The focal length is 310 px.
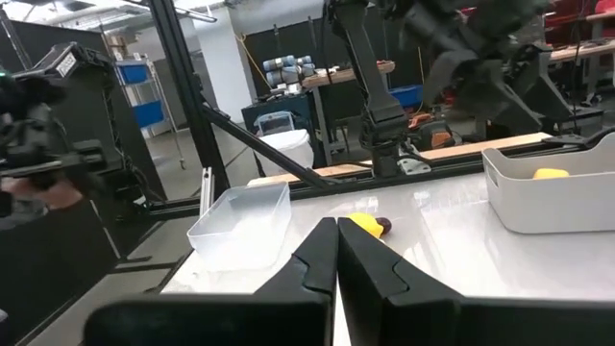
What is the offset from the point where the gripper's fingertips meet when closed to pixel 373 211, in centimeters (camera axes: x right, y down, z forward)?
(10.2, 4.7, 42.9)

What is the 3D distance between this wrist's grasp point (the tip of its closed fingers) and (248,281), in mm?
355

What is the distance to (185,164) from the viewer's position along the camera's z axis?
4000 millimetres

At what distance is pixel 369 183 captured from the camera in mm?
630

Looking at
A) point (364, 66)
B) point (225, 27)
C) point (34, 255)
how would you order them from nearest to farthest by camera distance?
point (364, 66)
point (34, 255)
point (225, 27)

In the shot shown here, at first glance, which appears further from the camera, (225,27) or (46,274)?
(225,27)

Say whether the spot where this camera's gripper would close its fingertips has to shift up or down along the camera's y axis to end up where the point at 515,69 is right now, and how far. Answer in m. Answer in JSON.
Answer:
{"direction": "up", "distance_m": 0.139}

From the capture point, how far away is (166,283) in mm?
459

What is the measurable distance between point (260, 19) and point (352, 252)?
14.235ft

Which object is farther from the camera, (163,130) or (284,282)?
(163,130)

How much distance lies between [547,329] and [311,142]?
104.57 inches

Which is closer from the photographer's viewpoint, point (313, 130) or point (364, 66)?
point (364, 66)

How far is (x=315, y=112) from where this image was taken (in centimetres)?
273.8

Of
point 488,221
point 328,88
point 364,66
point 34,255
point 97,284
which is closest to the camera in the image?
point 488,221

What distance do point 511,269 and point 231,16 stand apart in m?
4.49

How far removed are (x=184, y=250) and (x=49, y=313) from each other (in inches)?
32.46

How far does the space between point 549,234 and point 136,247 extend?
279.1cm

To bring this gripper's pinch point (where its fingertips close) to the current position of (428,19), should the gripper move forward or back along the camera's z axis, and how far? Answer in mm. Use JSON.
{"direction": "forward", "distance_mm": 256}

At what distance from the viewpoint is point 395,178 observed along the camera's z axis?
62.2 centimetres

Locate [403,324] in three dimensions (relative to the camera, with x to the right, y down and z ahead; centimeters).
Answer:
(1.6, 2.5, 5.1)

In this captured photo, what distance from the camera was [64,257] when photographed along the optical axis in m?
1.96

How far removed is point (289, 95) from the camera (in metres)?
2.64

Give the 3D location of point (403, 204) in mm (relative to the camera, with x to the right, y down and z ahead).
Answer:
(166, 52, 541)

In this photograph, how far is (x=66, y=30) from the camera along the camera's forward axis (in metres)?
2.23

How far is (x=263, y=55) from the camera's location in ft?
10.34

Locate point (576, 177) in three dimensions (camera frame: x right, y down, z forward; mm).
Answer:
(306, 4, 351)

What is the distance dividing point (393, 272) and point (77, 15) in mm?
4514
